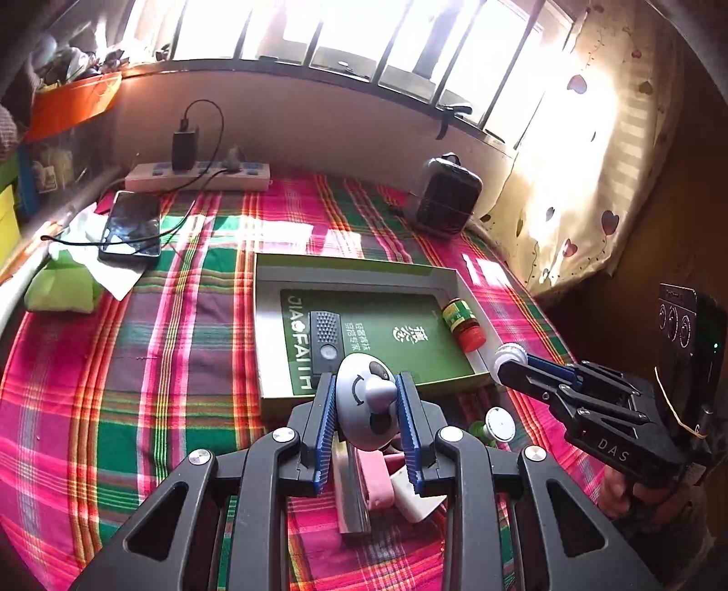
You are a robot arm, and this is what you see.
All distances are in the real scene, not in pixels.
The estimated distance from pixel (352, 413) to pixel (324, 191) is 0.459 m.
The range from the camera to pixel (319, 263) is 0.279 m.
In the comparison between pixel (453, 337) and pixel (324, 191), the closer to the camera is pixel (453, 337).
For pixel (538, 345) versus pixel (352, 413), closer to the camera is pixel (352, 413).
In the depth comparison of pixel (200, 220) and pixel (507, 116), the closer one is pixel (200, 220).
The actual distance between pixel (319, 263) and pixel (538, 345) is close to 0.335 m.
